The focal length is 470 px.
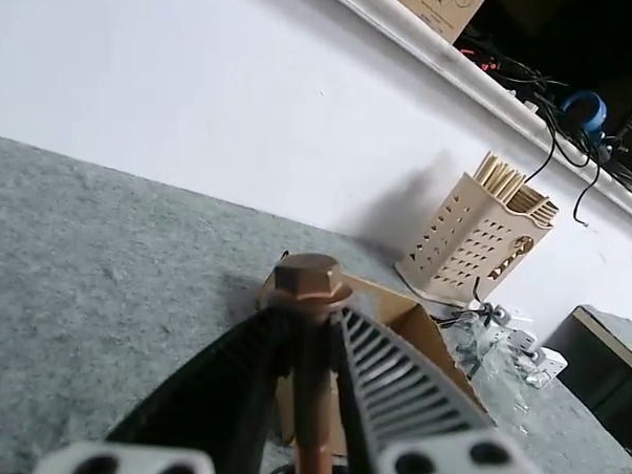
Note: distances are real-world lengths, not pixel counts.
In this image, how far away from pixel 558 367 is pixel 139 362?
543mm

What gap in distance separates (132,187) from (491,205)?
408 mm

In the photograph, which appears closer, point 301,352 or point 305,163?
point 301,352

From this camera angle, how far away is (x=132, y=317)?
0.307 m

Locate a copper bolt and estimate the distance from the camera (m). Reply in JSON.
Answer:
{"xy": [308, 282], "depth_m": 0.111}

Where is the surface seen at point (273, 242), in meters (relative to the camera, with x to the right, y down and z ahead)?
(-0.046, 0.006, 0.509)

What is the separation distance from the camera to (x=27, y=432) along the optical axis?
0.699 ft

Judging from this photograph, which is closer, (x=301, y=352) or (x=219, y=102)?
(x=301, y=352)

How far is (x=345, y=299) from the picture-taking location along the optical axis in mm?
115

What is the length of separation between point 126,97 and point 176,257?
155mm

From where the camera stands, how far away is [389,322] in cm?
45.6

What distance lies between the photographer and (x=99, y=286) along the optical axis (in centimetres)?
31.4

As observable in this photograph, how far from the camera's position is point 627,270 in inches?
43.33

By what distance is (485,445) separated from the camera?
0.249ft

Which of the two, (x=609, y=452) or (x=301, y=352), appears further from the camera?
(x=609, y=452)

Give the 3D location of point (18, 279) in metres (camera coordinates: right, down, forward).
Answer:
(-0.177, 0.025, 0.283)

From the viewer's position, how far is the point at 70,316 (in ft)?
0.922

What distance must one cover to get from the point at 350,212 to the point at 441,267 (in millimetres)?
141
